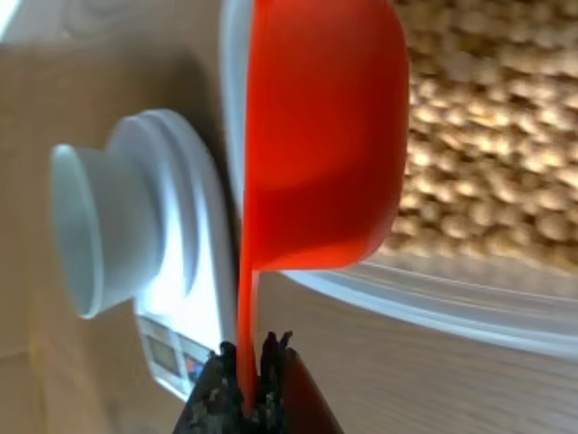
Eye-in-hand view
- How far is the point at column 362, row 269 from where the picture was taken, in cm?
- 17.0 centimeters
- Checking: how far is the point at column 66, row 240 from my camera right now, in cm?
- 42.8 centimeters
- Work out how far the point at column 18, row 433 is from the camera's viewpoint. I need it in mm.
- 1091 millimeters
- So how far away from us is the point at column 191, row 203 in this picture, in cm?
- 35.1 centimeters
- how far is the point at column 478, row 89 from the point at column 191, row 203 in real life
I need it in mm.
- 233 millimeters
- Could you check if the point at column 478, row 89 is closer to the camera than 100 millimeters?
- no
